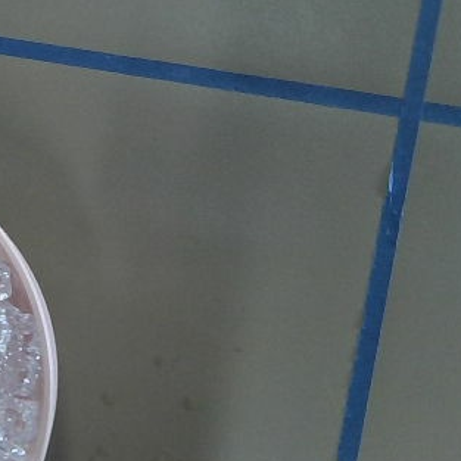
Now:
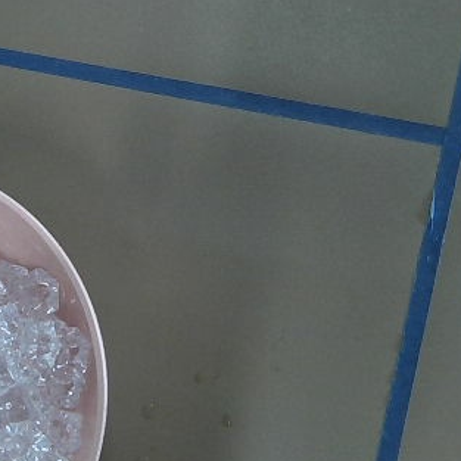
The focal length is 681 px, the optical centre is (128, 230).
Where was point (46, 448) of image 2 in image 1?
[0, 438]
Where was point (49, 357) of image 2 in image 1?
[0, 344]
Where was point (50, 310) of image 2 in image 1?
[3, 296]
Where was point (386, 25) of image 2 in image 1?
out of view
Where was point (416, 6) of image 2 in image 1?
out of view
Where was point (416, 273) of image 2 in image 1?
[375, 247]
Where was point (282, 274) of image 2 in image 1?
[240, 253]
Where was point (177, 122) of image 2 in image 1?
[130, 100]
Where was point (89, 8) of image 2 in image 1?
out of view
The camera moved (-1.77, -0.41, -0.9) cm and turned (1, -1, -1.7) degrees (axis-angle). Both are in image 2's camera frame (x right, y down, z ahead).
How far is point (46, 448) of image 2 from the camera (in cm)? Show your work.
Same point in image 1: (0, 438)
Lens distortion: small
Without the rotation = (0, 438) rotated by (-1, 1, 1.7) degrees = (5, 447)
Shift in x = 5 - 46 = -41 px
Pixels from centre = 5 - 128 = -123 px
Depth = (focal length * move right - pixels from centre * move ahead) / shift = (681 * (-1.77) - (-123) * (-0.9)) / (-41) = (-1205.37 - 110.7) / (-41) = -1316.07 / (-41) = 32.1 cm
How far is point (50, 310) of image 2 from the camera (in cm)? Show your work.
Same point in image 1: (3, 296)
Lens distortion: small
Without the rotation = (3, 296) rotated by (-1, 1, 1.7) degrees = (13, 304)
Shift in x = 13 - 50 = -37 px
Pixels from centre = 13 - 128 = -115 px
Depth = (focal length * move right - pixels from centre * move ahead) / shift = (681 * (-1.77) - (-115) * (-0.9)) / (-37) = (-1205.37 - 103.5) / (-37) = -1308.87 / (-37) = 35.4 cm
